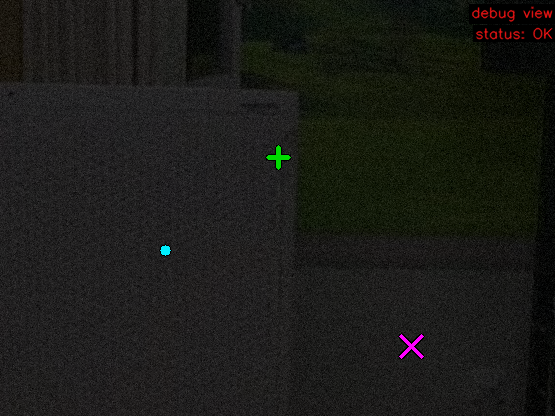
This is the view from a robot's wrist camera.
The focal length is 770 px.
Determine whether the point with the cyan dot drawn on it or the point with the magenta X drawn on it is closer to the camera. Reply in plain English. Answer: Closer: the point with the cyan dot drawn on it
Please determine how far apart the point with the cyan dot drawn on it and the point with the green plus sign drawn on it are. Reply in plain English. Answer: roughly 0.27 m
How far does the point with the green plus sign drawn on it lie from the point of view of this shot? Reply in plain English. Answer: The depth is 1.40 m.
